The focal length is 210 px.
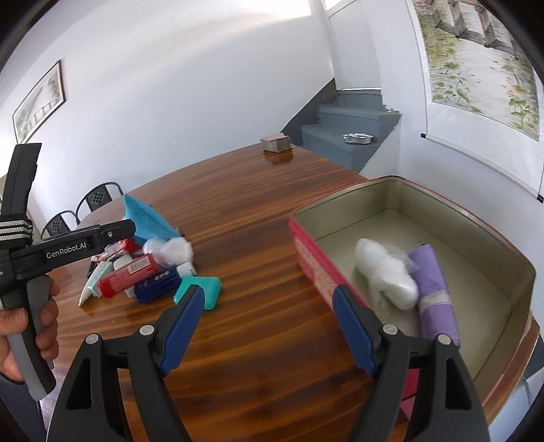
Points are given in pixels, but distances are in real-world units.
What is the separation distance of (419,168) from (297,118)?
1.256 m

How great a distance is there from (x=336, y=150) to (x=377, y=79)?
730 mm

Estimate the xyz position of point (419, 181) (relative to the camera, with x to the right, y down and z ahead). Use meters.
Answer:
(0.983, -0.335, 1.063)

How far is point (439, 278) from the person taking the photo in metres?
0.135

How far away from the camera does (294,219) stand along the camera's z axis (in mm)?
210

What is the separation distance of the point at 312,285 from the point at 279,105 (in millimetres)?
1949

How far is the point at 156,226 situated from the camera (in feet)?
0.876

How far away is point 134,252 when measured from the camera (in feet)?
1.027

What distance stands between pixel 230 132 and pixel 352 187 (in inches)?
70.70

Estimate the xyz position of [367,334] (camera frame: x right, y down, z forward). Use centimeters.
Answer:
(4.0, 4.0, 7.0)

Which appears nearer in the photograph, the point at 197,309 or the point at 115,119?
the point at 197,309

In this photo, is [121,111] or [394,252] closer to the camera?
[394,252]

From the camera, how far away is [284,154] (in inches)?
23.74

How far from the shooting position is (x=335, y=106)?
1652 mm

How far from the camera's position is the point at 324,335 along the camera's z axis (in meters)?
0.164

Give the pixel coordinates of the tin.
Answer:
(474,220)

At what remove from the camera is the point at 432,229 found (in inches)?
8.32

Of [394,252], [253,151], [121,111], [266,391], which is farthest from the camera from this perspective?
[121,111]
